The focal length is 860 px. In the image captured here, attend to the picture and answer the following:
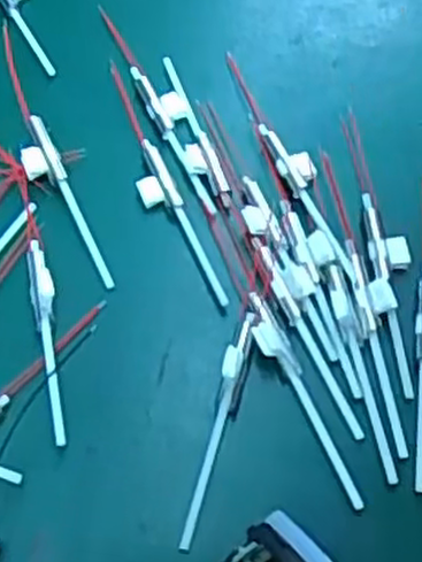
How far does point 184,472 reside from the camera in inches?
8.53

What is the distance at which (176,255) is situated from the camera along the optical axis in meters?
0.24

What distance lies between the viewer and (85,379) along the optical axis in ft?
0.74

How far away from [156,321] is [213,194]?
4.3 centimetres

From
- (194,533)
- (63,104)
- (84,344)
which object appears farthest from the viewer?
(63,104)

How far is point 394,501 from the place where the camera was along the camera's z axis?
0.21 metres

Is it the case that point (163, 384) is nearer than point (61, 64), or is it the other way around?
point (163, 384)

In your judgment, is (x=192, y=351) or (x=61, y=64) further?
(x=61, y=64)

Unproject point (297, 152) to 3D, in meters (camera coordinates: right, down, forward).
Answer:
(0.026, -0.039, 0.259)

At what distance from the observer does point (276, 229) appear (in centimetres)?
24.4

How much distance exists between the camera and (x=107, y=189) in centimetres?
25.2

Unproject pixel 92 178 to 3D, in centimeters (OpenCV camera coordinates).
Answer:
(-3.5, -3.0, 25.3)

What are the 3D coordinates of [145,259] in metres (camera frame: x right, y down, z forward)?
(-0.019, -0.006, 0.243)

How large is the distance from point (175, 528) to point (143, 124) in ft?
0.39

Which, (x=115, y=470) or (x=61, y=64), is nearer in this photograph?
(x=115, y=470)

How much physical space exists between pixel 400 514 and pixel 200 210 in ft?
0.32

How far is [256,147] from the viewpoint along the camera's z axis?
25.9 centimetres

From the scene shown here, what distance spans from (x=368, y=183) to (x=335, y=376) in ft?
0.20

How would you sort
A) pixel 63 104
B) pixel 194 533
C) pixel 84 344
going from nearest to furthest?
pixel 194 533 → pixel 84 344 → pixel 63 104

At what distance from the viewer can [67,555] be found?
20.6cm

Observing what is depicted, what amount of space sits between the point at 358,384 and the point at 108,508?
7.0 centimetres

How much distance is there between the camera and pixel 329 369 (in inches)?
8.98
